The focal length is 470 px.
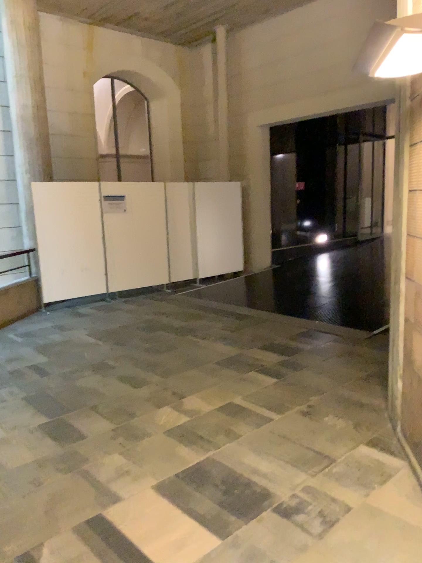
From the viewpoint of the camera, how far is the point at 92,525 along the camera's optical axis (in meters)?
2.31

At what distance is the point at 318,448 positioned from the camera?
9.61ft

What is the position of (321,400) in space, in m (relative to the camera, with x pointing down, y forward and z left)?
(0.93, 3.60, -0.84)

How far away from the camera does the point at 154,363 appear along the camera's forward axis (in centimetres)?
457

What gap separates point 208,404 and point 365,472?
1.32 meters

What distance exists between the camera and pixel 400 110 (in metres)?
2.96

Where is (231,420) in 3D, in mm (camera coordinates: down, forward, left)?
(1009, 3354, -136)

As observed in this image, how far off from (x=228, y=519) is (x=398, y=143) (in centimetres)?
241

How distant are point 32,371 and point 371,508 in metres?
3.25

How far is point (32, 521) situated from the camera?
2.35 m

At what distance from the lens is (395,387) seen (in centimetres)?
297

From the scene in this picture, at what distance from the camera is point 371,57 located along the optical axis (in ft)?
6.05

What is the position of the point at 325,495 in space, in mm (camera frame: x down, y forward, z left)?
(1144, 2480, -604)

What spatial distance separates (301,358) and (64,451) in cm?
241

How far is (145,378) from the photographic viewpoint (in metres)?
4.19

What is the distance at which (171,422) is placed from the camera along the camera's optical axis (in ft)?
11.0

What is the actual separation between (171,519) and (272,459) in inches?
30.1
